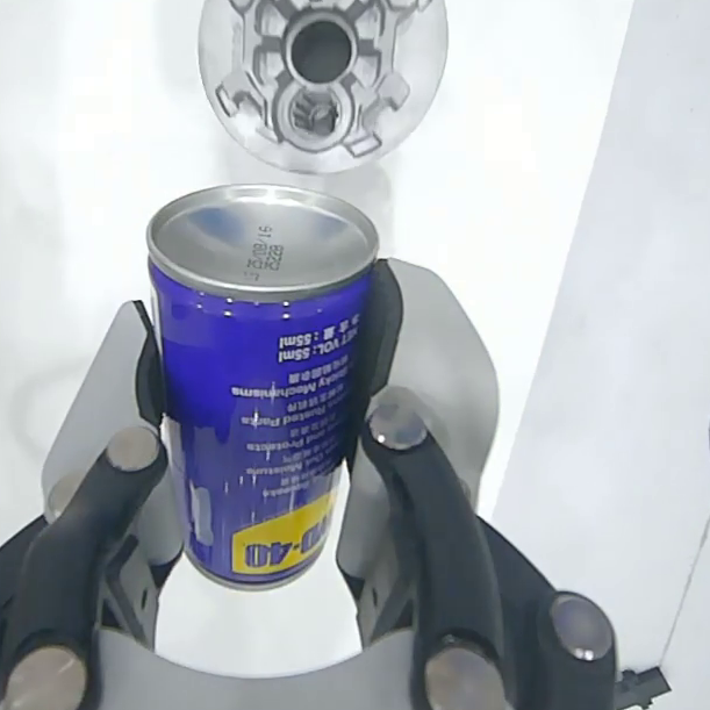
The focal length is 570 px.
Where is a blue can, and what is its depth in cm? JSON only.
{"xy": [259, 274], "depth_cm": 9.4}
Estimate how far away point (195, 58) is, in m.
0.188
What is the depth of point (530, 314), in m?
0.196
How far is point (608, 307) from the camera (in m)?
0.713
